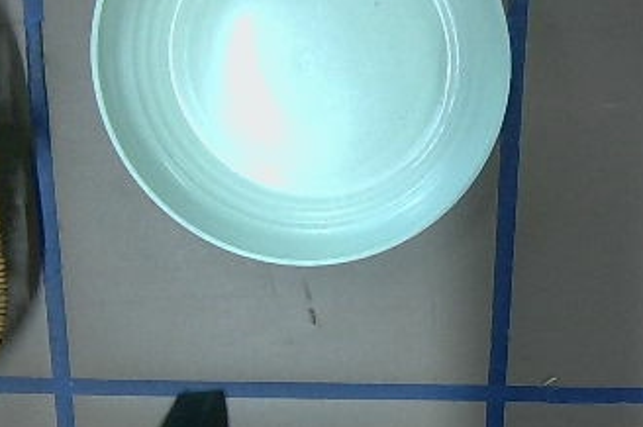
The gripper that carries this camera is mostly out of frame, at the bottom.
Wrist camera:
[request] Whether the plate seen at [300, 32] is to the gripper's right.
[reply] nope
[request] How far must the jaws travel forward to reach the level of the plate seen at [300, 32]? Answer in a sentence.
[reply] Along the gripper's pointing direction, the plate seen at [300, 32] lies ahead of the fingertips by 30.3 cm.
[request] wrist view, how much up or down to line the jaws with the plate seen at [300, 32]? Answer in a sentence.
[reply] In the gripper's frame, the plate seen at [300, 32] sits relative to its pointing line, up or down, at 5.2 cm up.
